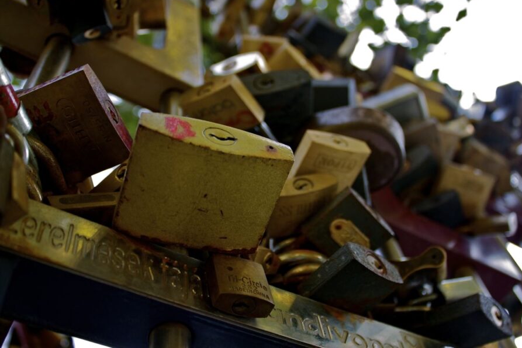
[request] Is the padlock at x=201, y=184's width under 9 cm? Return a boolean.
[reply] true
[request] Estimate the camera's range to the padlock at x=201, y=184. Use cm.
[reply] around 29.5 cm
